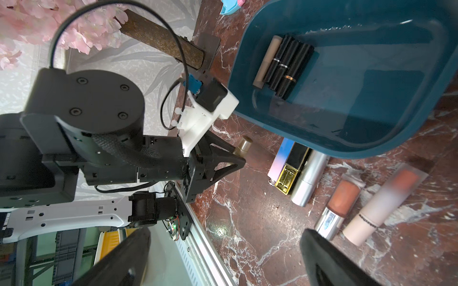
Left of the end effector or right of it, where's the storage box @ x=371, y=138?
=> Right
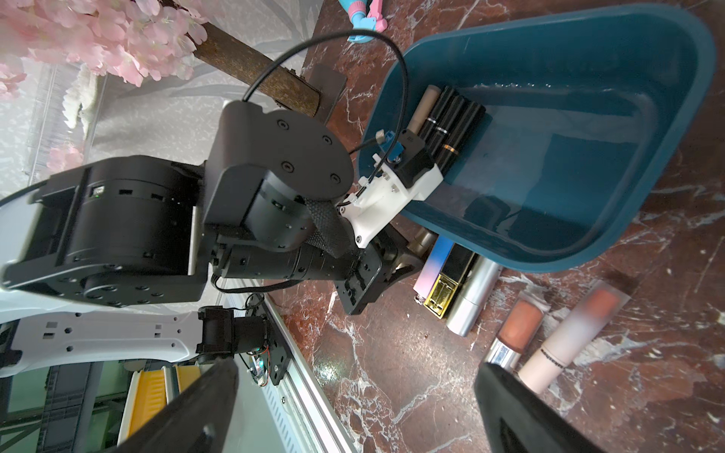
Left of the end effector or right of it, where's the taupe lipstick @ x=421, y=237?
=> Right
